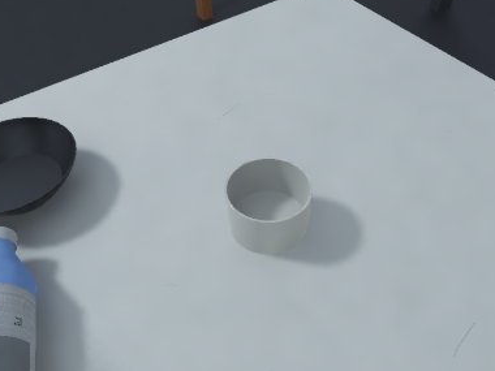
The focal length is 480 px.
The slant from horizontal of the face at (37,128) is 56°.
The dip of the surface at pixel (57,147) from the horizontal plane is 50°.
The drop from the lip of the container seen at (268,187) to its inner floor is 2 in.
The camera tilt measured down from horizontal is 47°.
